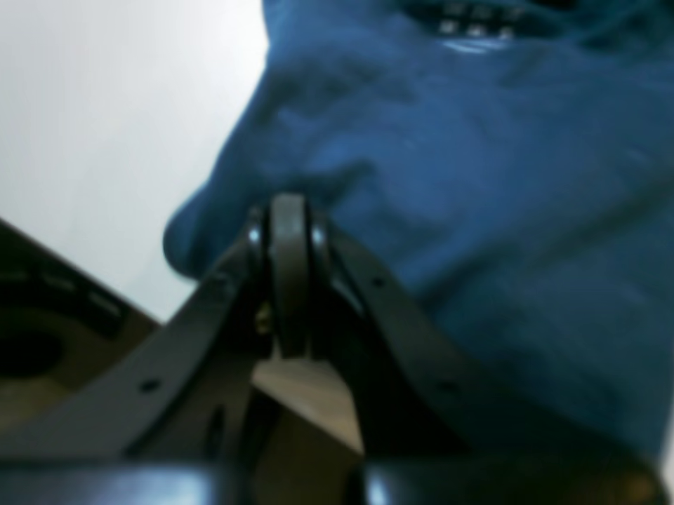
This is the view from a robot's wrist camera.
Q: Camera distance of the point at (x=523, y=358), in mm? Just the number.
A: 176
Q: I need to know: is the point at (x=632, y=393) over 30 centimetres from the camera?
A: no
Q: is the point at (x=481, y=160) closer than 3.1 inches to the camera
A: no
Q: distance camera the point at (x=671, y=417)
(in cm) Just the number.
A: 17.8
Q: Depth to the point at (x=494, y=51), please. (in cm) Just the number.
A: 20.0
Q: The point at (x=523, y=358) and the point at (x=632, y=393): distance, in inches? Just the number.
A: 1.9
